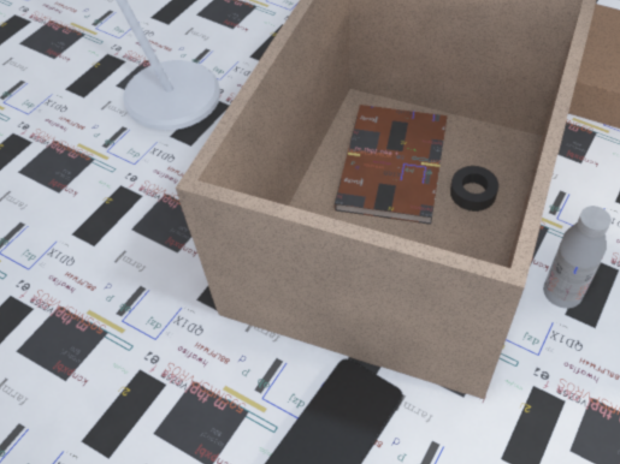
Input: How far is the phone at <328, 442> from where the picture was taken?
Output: Somewhere near 67.9 cm.
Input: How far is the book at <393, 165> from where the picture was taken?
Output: Somewhere near 87.2 cm.
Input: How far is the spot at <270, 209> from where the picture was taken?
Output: Somewhere near 58.4 cm.
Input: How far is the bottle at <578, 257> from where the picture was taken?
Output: Somewhere near 68.1 cm.
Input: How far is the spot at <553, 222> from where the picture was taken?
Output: Somewhere near 82.6 cm.
